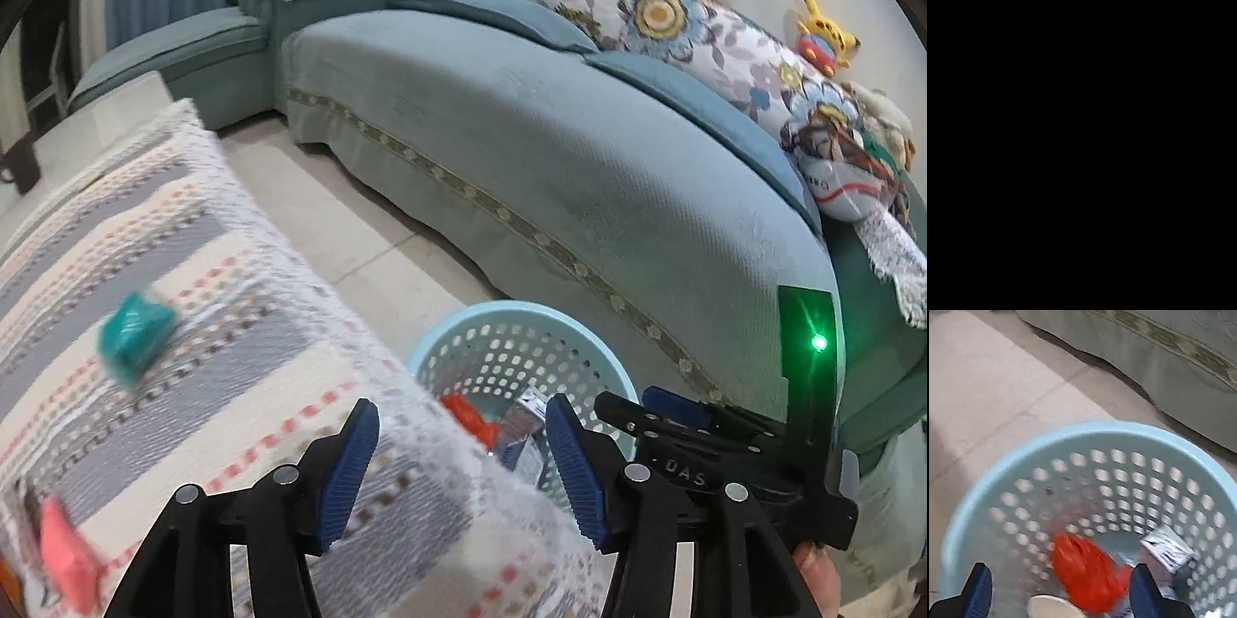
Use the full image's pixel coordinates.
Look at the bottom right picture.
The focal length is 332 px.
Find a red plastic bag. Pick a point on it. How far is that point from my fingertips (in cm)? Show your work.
Where the fingertips would meet: pixel (1066, 584), depth ≈ 12.9 cm
Red plastic bag: pixel (1089, 569), depth ≈ 39.5 cm
Ahead = object depth - fingertip depth = 39.5 - 12.9 = 26.6 cm
Right of the fingertips ≈ 3.0 cm
Down from the fingertips ≈ 5.6 cm
Total distance = sqrt(ahead^2 + right^2 + down^2) = sqrt(26.6^2 + 3.0^2 + 5.6^2) = 27.3 cm
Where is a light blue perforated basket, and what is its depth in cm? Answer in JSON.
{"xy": [1236, 520], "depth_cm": 24.1}
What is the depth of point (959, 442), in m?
0.708
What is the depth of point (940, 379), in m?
0.852
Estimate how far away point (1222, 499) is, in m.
0.256
